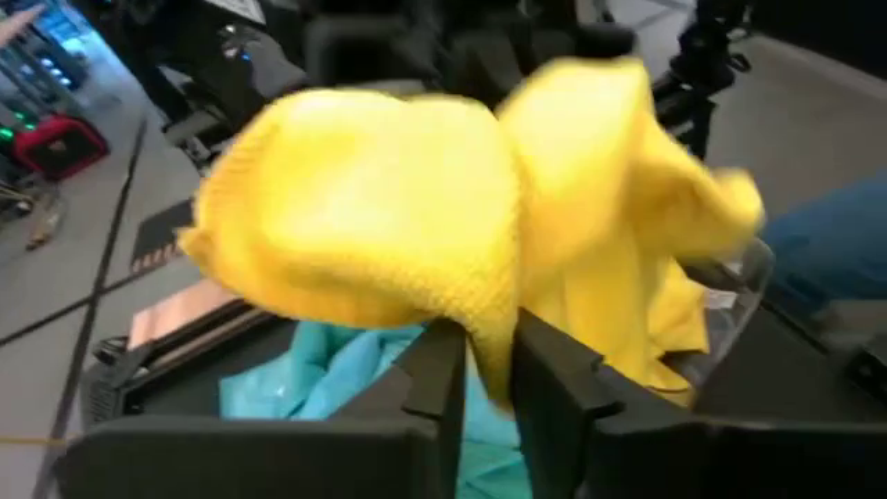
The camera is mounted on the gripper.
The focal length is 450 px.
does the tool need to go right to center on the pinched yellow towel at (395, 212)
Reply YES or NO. NO
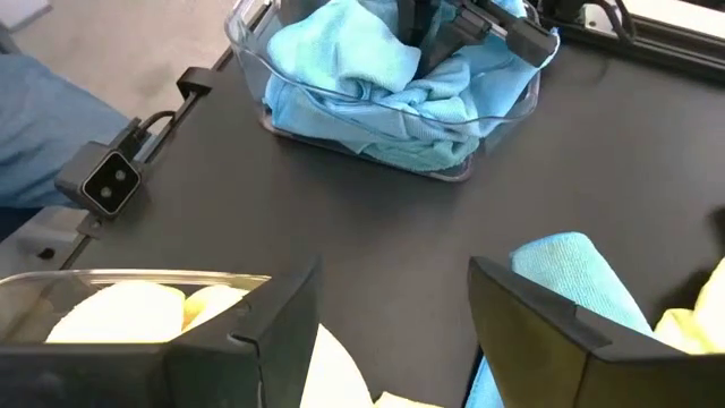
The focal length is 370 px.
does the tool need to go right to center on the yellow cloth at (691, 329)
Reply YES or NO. YES
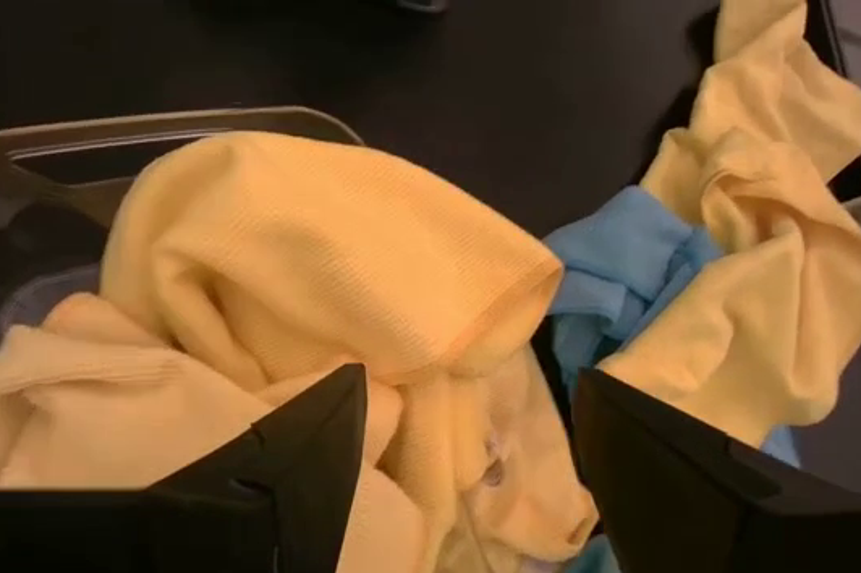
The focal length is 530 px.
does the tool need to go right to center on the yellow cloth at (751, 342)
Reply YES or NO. YES
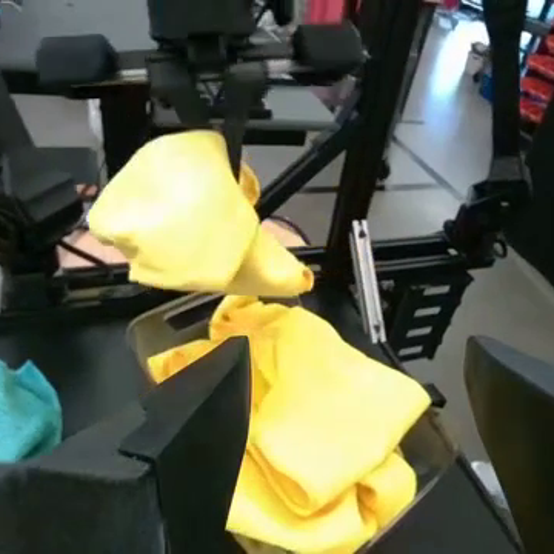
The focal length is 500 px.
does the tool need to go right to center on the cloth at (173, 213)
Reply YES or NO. NO
